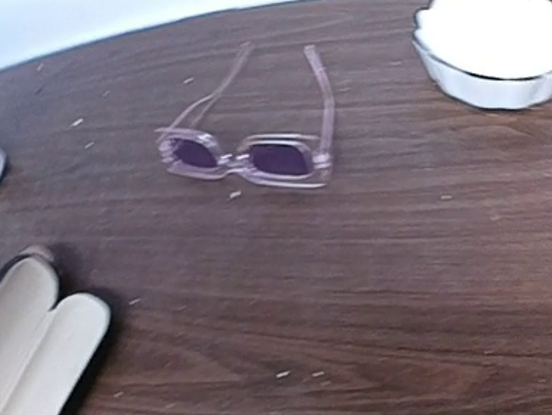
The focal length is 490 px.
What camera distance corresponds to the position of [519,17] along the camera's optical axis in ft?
1.231

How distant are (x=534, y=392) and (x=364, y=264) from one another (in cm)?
13.5

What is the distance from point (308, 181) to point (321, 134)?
0.172 ft

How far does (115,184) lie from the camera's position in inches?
17.02

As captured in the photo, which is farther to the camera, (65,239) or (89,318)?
(65,239)

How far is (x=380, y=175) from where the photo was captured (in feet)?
1.152

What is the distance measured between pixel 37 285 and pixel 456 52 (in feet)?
1.252

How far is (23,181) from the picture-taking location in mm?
488

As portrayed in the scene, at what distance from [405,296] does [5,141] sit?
52.2cm

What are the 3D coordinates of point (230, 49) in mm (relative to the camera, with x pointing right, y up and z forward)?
(-51, 172, 512)

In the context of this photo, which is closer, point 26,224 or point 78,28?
point 26,224

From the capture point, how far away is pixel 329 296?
0.306 metres

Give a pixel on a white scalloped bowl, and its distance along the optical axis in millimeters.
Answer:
[499,45], 389 millimeters

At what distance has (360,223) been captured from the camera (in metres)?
0.332

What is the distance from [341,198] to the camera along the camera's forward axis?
34.9cm

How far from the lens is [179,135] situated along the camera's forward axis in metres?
0.382

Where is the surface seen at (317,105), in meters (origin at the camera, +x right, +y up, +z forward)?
(0.036, 0.089, 0.416)

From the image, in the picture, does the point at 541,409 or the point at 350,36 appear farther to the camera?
the point at 350,36
